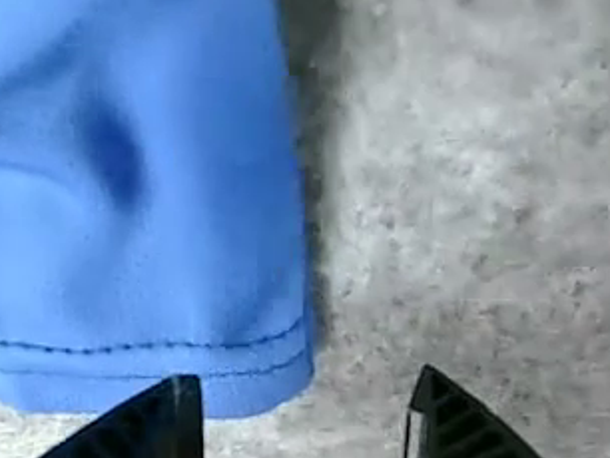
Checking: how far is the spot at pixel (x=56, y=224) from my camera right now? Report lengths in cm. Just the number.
12.7
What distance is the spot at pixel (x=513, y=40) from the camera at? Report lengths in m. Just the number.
0.115
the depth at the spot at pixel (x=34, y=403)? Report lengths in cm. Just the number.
14.8
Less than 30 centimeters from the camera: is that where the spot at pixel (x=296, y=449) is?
Yep
